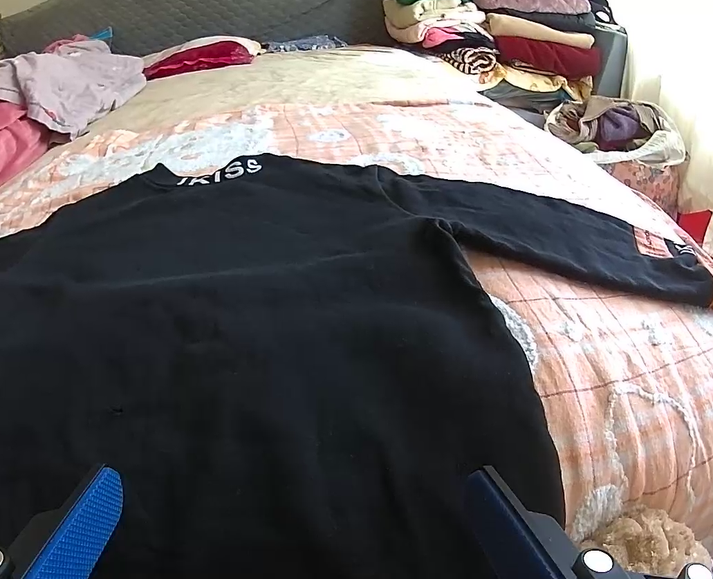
Pixel (105,42) has a depth from the camera of 1.563 m.
In this photo, of pixel (93,216) and pixel (23,70), the more distant one is pixel (23,70).
The camera is separated from pixel (263,564) by 0.159 m.
In camera coordinates, pixel (494,508) has a depth of 0.089 m.
Along the camera's viewing axis, pixel (112,61) is 1.317 m out.
The direct distance between pixel (23,70) and pixel (263,564) works out to 1.161 m.
Looking through the camera, pixel (225,408) is about 0.205 m away.
A straight line from pixel (112,61) to pixel (93,216) would be 1.437 m long.
